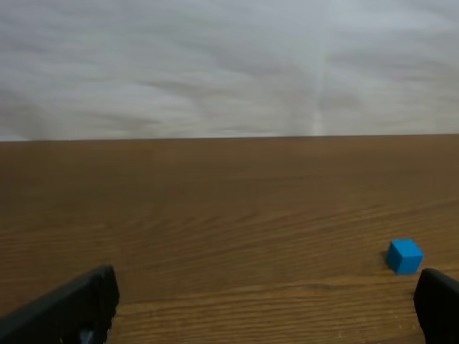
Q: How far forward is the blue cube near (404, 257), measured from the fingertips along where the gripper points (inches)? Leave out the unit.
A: 7.7
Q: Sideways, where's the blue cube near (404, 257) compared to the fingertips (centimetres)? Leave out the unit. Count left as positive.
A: -13.9
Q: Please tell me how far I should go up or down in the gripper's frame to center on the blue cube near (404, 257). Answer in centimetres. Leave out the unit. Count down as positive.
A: 15.6
